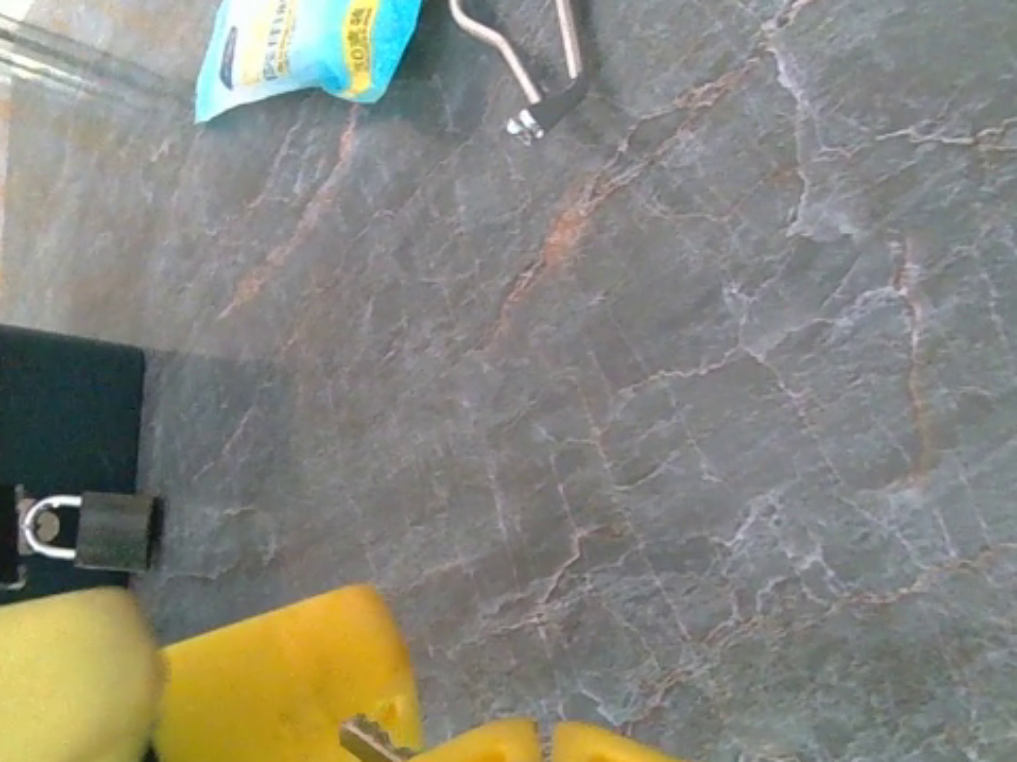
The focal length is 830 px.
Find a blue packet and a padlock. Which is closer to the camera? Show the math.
Blue packet: at (313, 18), depth ≈ 25.7 cm
Padlock: at (117, 523), depth ≈ 34.1 cm
Compare the depths: 25.7 < 34.1
Closer: blue packet
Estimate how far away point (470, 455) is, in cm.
21.7
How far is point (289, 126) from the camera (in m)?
0.30
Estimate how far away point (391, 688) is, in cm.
12.7
